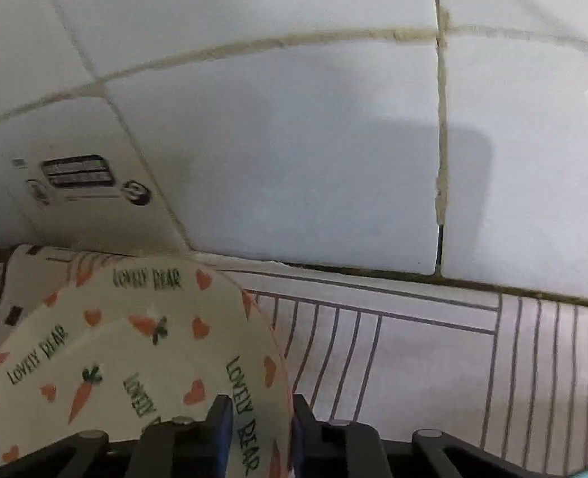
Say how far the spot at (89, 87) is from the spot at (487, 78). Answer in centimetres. 19.2
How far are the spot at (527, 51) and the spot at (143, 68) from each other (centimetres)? 16.8
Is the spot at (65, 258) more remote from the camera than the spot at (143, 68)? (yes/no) Yes.
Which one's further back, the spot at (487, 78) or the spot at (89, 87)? spot at (89, 87)
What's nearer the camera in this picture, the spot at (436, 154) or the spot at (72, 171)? spot at (436, 154)
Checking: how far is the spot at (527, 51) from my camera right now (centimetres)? 12.9
